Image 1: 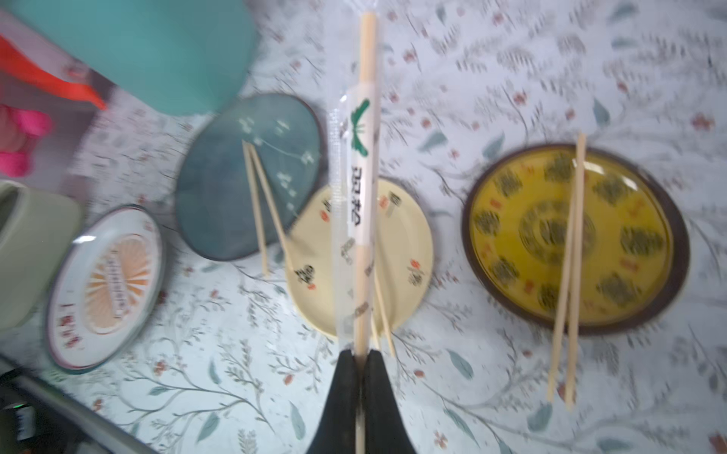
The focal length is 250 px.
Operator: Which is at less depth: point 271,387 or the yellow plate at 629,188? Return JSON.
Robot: {"answer": "yellow plate at 629,188"}
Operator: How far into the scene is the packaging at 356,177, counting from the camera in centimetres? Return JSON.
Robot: {"answer_cm": 9.3}
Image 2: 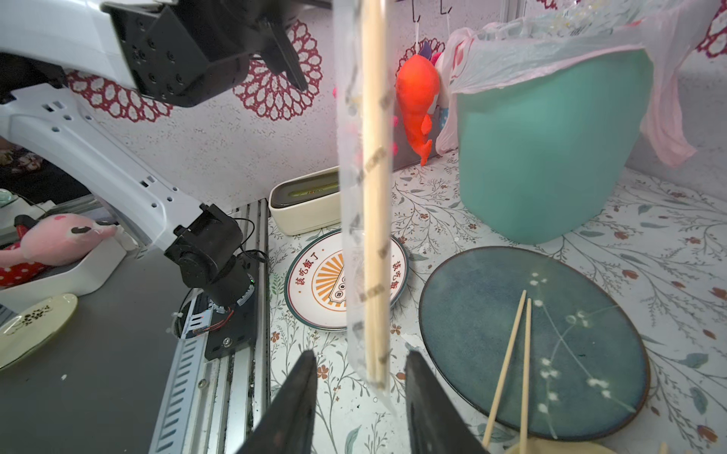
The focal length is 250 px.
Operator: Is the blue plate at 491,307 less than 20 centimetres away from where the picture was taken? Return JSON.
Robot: {"answer": false}
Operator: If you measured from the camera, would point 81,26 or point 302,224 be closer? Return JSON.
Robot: {"answer": "point 81,26"}
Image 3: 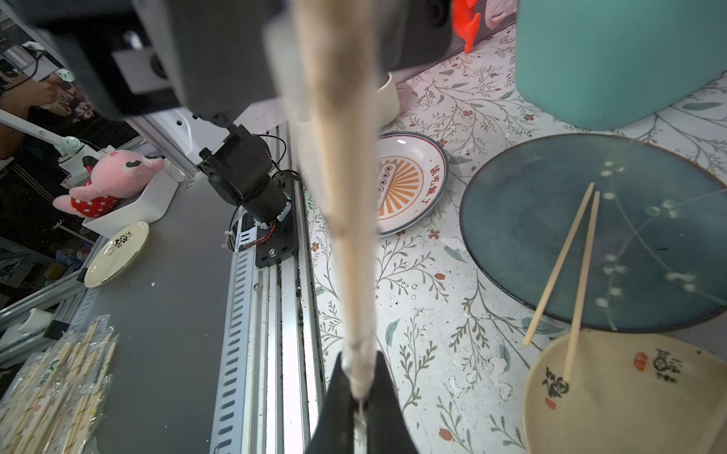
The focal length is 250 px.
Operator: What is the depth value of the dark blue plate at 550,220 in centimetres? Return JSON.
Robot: {"answer_cm": 27.0}
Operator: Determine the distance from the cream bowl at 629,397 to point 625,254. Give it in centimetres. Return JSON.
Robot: {"answer_cm": 11.2}
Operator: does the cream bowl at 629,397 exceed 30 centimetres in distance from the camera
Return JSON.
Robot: {"answer": false}
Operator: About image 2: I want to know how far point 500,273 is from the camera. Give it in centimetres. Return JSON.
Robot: {"answer_cm": 35.0}
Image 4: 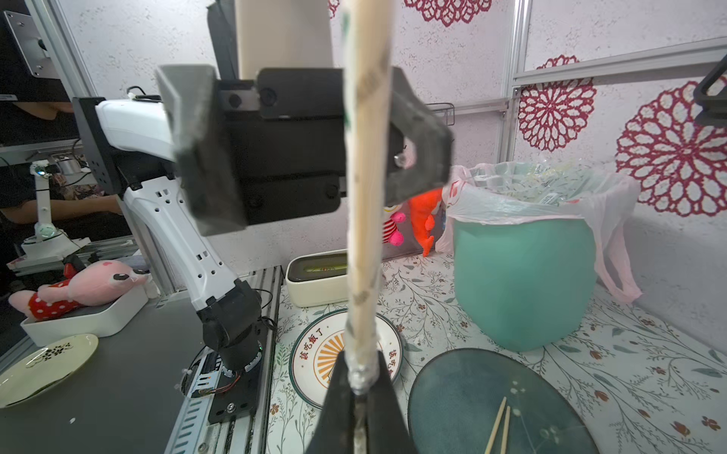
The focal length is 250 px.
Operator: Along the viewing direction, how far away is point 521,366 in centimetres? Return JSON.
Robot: {"answer_cm": 38.6}
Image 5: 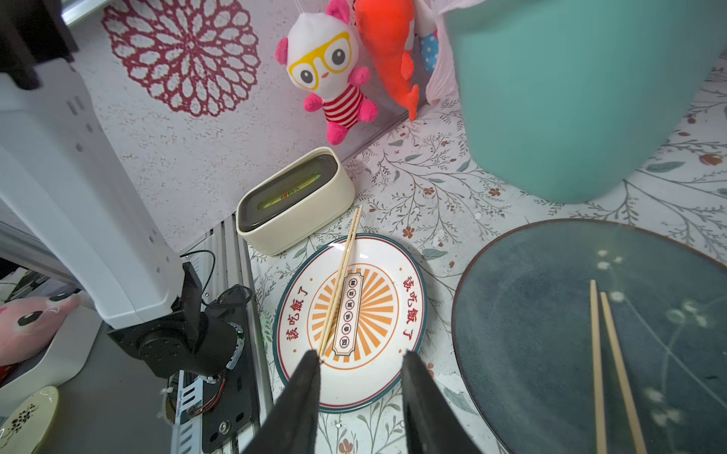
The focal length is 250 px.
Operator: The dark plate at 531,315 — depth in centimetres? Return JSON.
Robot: {"answer_cm": 23.8}
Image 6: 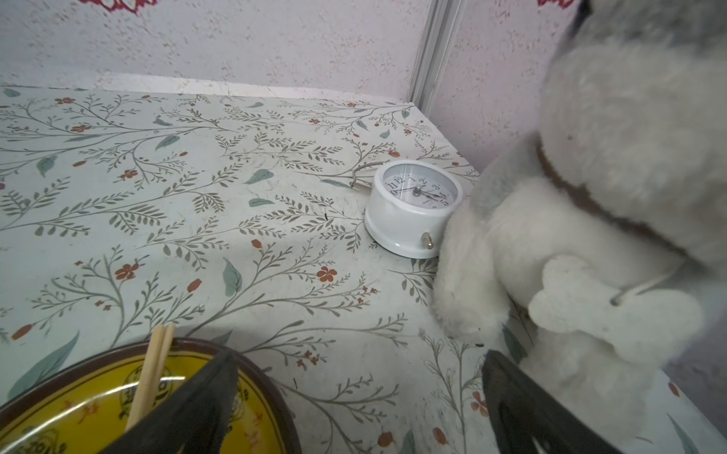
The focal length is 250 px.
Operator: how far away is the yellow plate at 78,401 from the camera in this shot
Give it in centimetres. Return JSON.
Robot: {"answer_cm": 12.1}
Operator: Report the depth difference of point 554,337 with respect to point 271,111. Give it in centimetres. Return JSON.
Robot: {"answer_cm": -25.5}
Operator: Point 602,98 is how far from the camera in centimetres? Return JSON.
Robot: {"answer_cm": 8.6}
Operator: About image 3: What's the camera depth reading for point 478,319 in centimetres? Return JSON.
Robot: {"answer_cm": 24.9}
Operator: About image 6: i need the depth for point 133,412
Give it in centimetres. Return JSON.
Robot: {"answer_cm": 11.2}
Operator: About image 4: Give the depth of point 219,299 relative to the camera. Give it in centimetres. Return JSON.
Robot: {"answer_cm": 40.2}
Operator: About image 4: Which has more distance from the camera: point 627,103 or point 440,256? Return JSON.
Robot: {"answer": "point 440,256"}
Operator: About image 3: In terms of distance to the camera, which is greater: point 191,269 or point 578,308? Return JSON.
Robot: {"answer": "point 191,269"}
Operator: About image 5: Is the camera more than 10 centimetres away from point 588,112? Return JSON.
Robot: {"answer": true}
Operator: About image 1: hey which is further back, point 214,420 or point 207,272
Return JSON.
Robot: {"answer": "point 207,272"}
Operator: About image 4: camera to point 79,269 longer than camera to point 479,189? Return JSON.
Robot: {"answer": true}
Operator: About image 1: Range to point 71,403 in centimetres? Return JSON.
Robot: {"answer_cm": 31.3}
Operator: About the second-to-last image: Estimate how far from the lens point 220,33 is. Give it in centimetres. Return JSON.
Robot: {"answer_cm": 41.6}
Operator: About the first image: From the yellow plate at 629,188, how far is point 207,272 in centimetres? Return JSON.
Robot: {"answer_cm": 43.0}
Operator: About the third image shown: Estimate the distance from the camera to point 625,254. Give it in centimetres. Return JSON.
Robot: {"answer_cm": 23.0}
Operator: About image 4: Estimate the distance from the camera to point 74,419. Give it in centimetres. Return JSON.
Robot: {"answer_cm": 41.0}
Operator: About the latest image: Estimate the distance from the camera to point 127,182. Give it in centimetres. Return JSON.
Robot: {"answer_cm": 24.0}
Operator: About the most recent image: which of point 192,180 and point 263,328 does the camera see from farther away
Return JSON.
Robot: {"answer": "point 192,180"}
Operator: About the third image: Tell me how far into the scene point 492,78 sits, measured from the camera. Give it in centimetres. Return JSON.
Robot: {"answer_cm": 46.0}
